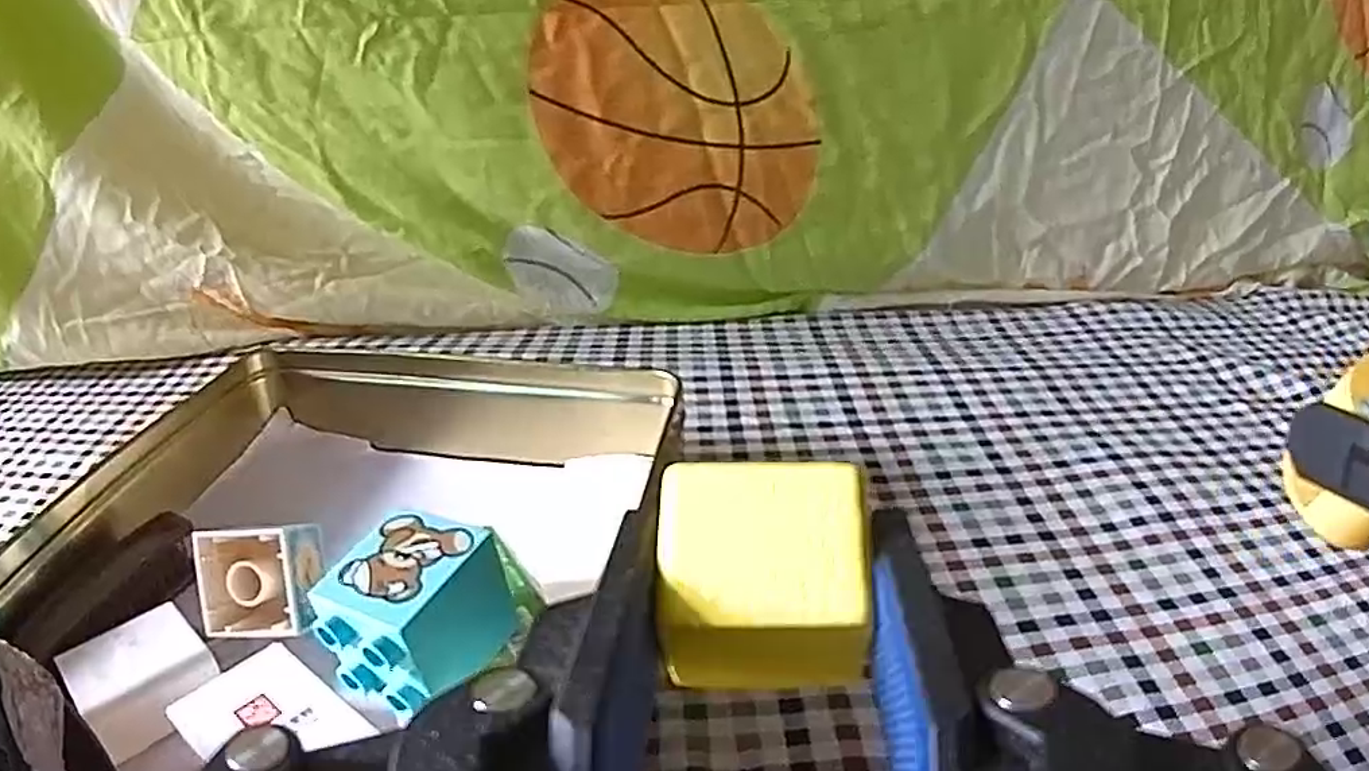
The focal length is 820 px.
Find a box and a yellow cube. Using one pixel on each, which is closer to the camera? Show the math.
Box: at (249, 574), depth ≈ 19.5 cm
Yellow cube: at (767, 599), depth ≈ 10.0 cm
Comparison: 10.0 < 19.5
Closer: yellow cube
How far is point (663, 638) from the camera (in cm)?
10.2
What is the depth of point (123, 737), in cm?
15.2
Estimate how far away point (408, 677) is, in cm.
15.9
